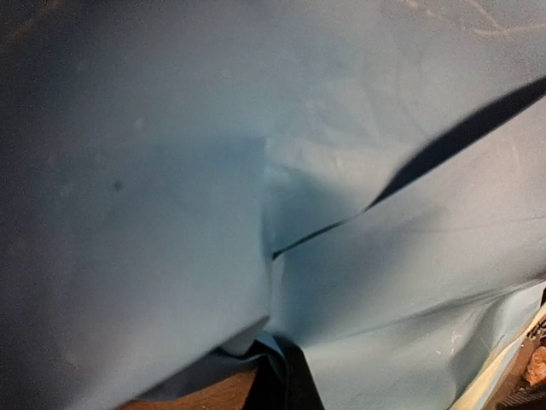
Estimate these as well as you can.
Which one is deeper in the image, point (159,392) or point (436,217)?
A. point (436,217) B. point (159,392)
A
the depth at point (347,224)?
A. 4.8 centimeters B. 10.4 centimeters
B
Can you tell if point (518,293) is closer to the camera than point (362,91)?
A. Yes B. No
B
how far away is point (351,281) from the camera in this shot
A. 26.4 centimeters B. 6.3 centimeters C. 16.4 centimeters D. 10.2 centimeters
D
